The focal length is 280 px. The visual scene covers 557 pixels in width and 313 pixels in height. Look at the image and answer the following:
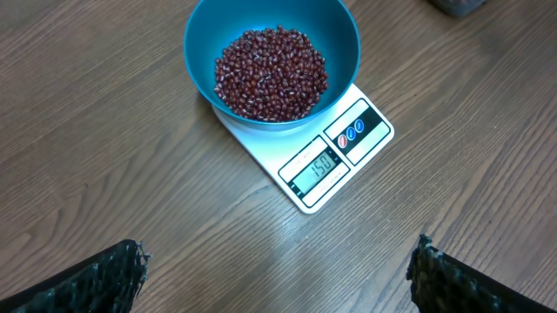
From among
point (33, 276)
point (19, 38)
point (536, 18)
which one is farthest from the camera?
point (536, 18)

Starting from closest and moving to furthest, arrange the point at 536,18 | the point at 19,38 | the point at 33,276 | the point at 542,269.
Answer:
the point at 33,276 < the point at 542,269 < the point at 19,38 < the point at 536,18

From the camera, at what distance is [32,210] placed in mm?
315

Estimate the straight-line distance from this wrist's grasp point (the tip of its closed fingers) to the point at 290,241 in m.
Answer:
0.232

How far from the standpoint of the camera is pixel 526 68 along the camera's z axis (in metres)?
0.390

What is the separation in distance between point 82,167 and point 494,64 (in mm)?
555

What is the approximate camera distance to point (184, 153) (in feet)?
1.115

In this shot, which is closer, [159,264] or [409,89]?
[159,264]

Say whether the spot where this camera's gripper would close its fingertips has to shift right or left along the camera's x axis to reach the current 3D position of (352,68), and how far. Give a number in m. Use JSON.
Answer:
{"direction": "right", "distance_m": 0.071}

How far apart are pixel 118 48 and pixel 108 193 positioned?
194 millimetres

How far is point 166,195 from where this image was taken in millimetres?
326

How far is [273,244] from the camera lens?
1.039ft

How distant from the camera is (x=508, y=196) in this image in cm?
34.2

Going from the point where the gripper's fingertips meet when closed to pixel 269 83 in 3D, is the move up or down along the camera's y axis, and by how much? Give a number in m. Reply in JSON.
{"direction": "up", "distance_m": 0.113}

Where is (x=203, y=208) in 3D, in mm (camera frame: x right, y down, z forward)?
(-88, 58, 324)

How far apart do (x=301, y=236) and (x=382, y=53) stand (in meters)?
0.269

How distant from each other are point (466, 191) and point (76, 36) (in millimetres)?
542

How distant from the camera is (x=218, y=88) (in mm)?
307

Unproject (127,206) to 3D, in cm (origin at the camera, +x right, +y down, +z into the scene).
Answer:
(-17.4, 5.6, 32.1)

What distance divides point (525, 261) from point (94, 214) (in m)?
0.497

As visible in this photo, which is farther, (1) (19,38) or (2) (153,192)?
(1) (19,38)

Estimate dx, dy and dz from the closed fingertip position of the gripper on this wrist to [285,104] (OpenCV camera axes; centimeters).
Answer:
(0.8, -9.0, 20.8)

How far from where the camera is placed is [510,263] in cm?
32.2

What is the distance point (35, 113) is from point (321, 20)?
1.190 ft

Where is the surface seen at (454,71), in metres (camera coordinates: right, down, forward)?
(0.240, -0.118, 0.385)

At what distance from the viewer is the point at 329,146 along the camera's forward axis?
1.079 feet

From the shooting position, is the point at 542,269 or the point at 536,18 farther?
the point at 536,18
